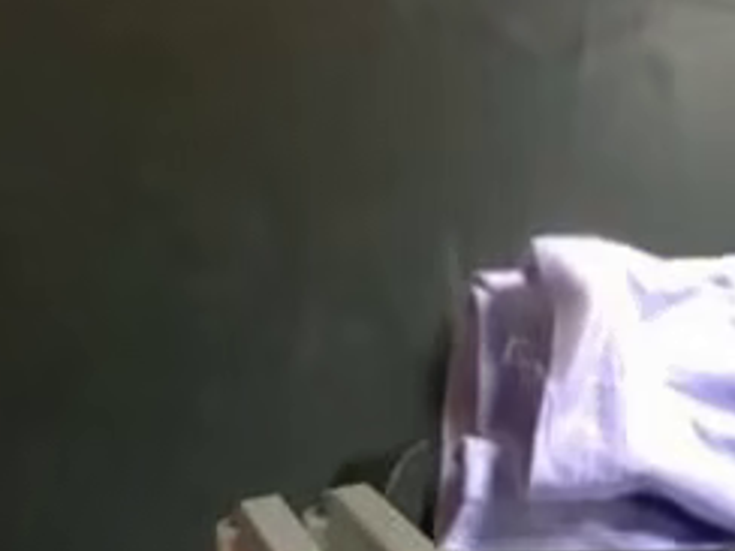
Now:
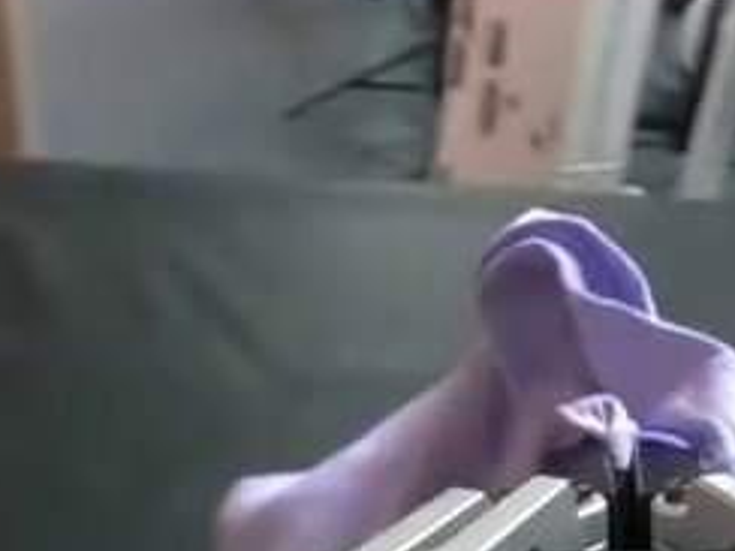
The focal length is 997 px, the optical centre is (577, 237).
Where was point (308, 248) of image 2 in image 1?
out of view
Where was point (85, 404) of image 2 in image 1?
out of view
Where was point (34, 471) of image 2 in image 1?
[461, 15]
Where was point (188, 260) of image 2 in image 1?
out of view
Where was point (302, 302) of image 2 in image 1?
out of view
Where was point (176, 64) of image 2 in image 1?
out of view
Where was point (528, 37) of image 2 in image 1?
out of view
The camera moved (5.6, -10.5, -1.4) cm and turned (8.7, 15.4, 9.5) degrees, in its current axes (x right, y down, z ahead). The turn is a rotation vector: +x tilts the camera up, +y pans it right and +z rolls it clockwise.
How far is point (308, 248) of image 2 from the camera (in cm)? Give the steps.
Match in image 1: out of view, so can't triangulate
Depth by eye ≈ 56.3 cm
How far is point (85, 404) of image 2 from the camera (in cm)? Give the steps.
Match in image 1: out of view, so can't triangulate
Depth by eye ≈ 42.9 cm
